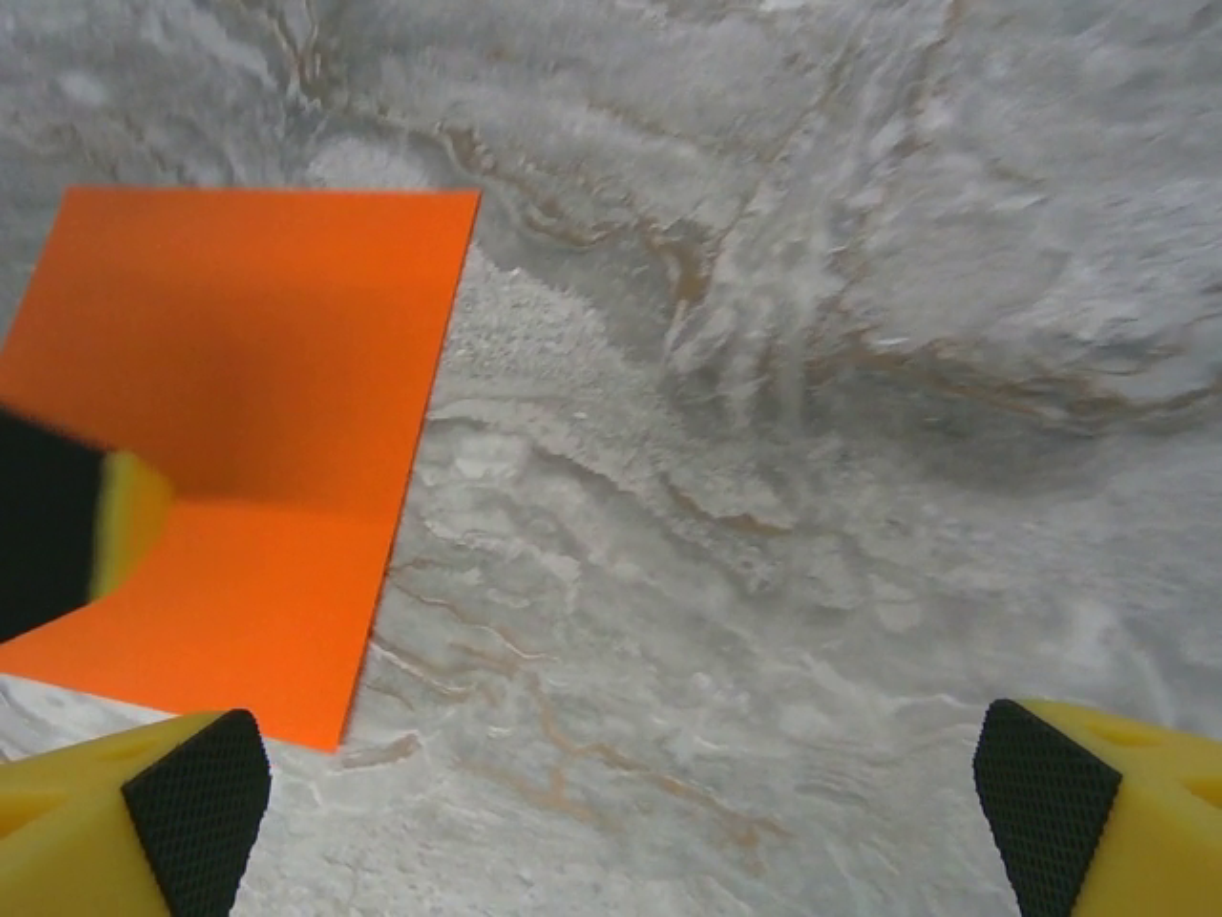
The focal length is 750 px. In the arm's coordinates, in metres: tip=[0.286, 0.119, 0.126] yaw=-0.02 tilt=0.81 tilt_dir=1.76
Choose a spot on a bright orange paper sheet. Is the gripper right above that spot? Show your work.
Bright orange paper sheet: at (243, 339)
Where the gripper would land: (714, 734)
Gap right in the picture ≈ -0.161 m
Gap up in the picture ≈ 0.137 m
Picture right, in the arm's axes = (cos(yaw), sin(yaw)) = (cos(-0.02), sin(-0.02)) = (1.000, -0.020)
Picture up, in the arm's axes = (-sin(yaw), cos(yaw)) = (0.020, 1.000)
Move = gap right × picture right + gap up × picture up = -0.161 × (1.000, -0.020) + 0.137 × (0.020, 1.000) = (-0.158, 0.140) m
New position = tip + move = (0.286, 0.119) + (-0.158, 0.140) = (0.128, 0.259) m
Length of the move = √((-0.158)² + 0.140²) = 0.211 m
Lined up (within 0.02 m)? 0.211 ≥ 0.02, so no
